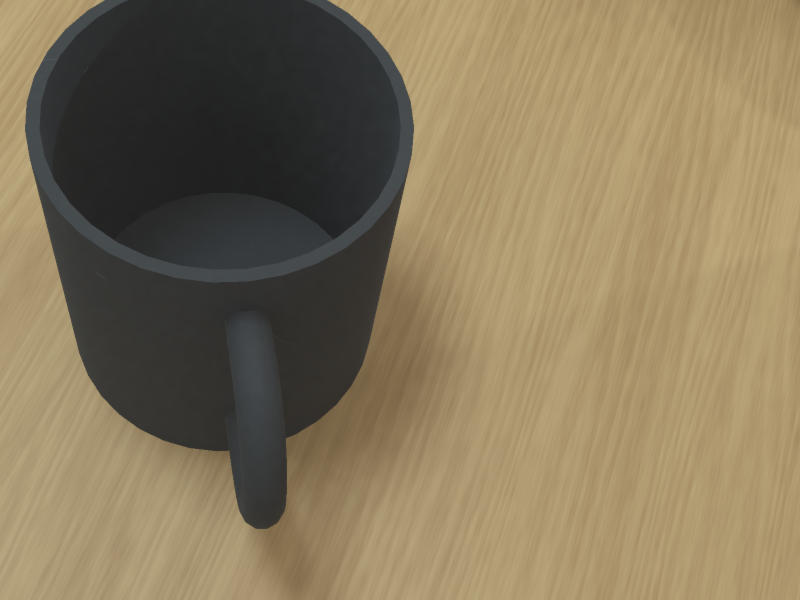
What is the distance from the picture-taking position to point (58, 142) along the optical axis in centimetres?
27.6

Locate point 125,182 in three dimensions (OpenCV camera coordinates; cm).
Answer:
(-7.6, -3.3, 32.8)

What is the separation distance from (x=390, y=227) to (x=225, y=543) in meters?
0.099

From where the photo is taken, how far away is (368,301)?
0.291 m

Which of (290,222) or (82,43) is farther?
(290,222)

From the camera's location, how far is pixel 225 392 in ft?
0.943

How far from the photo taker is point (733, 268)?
1.216 ft

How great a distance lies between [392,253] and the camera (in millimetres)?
358

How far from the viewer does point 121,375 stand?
0.969 ft

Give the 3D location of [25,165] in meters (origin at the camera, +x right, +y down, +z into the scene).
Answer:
(-0.113, -0.040, 0.356)

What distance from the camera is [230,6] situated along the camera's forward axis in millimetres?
286

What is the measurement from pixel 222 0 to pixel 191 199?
0.083 meters

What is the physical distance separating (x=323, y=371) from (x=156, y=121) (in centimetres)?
8.2

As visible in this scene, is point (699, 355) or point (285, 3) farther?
point (699, 355)

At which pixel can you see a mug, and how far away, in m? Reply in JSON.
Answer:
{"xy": [221, 187], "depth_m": 0.353}

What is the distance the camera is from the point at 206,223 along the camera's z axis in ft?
1.148

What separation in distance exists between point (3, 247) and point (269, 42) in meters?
0.106

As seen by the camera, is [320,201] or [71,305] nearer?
[71,305]
